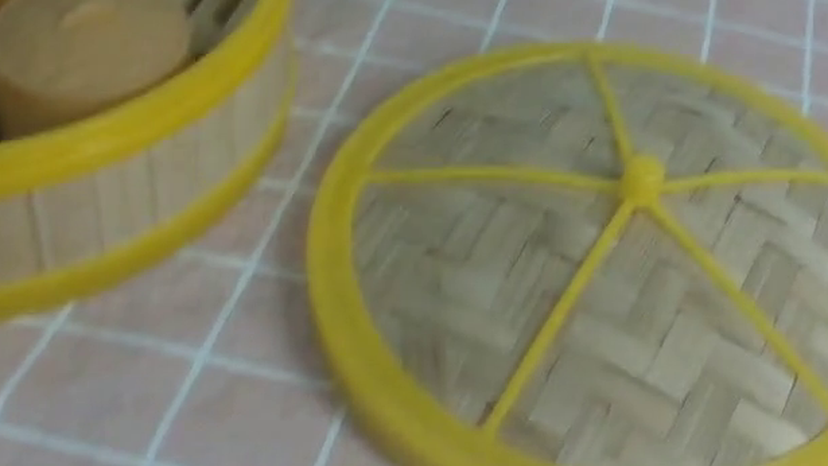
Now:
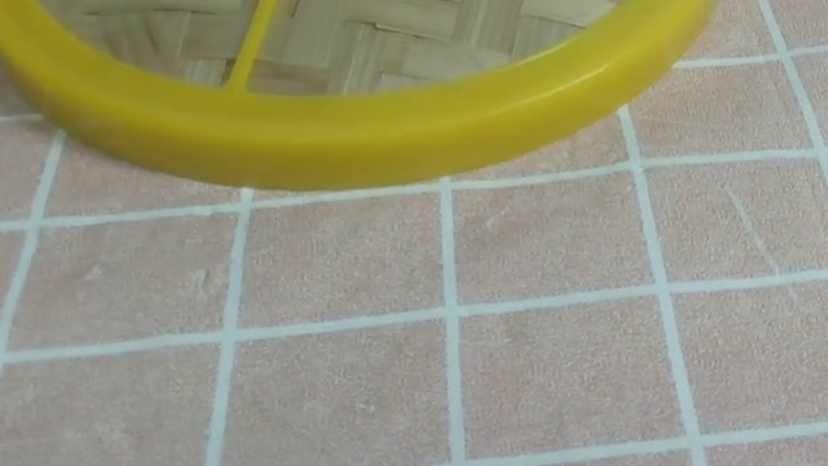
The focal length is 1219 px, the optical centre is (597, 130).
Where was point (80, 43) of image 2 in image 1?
[379, 345]
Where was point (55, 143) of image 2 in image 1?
[336, 419]
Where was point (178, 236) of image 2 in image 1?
out of view
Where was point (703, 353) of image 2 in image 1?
out of view
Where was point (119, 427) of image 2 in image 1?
out of view
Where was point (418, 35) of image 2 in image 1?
[641, 427]
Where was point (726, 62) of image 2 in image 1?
out of view
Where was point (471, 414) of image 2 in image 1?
out of view
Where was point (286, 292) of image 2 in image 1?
out of view
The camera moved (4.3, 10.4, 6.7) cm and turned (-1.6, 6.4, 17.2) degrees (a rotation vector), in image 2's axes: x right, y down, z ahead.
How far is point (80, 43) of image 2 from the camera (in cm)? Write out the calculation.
Same point in image 1: (379, 345)
Lens distortion: small
Corrected for the turn = (379, 345) rotated by (1.6, -6.4, -17.2) degrees = (309, 391)
Disparity in y = 391 - 43 = 348 px
Pixels from centre = 391 - 130 = 261 px
Depth = (focal length * move down - pixels from centre * move ahead) / disparity = (1219 * 10.4 - 261 * 6.7) / 348 = (12677.6 - 1748.7) / 348 = 10928.9 / 348 = 31.4 cm
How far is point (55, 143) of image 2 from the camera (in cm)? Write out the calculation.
Same point in image 1: (336, 419)
Lens distortion: small
Corrected for the turn = (336, 419) rotated by (1.6, -6.4, -17.2) degrees = (289, 477)
Disparity in y = 477 - 143 = 334 px
Pixels from centre = 477 - 130 = 347 px
Depth = (focal length * move down - pixels from centre * move ahead) / disparity = (1219 * 10.4 - 347 * 6.7) / 334 = (12677.6 - 2324.9) / 334 = 10352.7 / 334 = 31.0 cm
